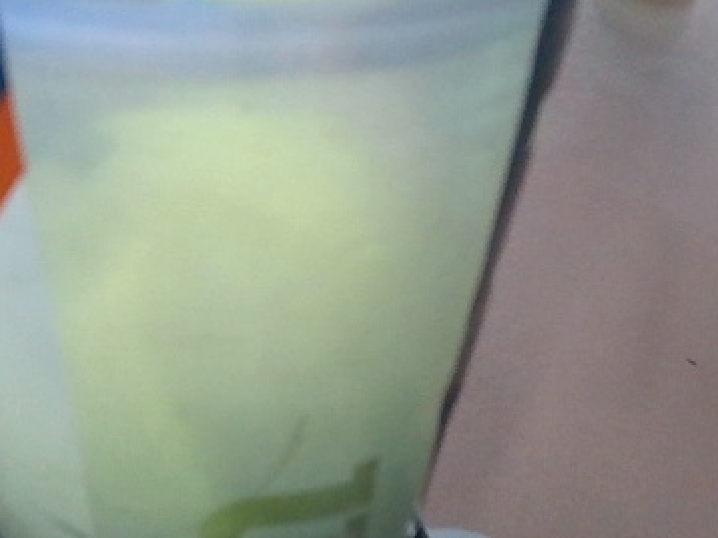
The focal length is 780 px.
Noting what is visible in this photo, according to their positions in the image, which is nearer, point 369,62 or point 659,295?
point 369,62

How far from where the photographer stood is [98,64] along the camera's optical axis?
0.07m

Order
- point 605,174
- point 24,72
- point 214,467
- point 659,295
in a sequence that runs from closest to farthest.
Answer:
point 24,72 < point 214,467 < point 659,295 < point 605,174

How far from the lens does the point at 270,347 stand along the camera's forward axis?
8.7 centimetres

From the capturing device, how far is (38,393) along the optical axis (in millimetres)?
89

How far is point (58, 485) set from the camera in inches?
3.83

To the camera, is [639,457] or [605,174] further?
[605,174]

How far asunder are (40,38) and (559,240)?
0.32 m

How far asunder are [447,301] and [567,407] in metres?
0.21

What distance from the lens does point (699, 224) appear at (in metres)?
0.39

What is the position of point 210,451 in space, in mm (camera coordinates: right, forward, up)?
(-18, 93, -22)

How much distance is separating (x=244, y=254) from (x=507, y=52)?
0.04 m

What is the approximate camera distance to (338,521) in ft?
0.35

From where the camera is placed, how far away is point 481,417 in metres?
0.28

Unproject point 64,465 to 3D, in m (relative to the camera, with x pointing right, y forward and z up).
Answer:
(-0.037, 0.095, -0.025)

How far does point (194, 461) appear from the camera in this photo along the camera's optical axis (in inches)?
3.69

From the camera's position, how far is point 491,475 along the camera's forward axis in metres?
0.27

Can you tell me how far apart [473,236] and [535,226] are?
277 mm

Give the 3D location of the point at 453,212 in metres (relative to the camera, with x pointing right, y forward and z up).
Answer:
(0.010, 0.088, 0.006)

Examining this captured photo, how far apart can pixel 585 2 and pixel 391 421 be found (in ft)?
1.66

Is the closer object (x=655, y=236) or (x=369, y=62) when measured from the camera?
(x=369, y=62)

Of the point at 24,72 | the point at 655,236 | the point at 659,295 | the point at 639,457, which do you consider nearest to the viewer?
the point at 24,72

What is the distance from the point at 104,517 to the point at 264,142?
56mm
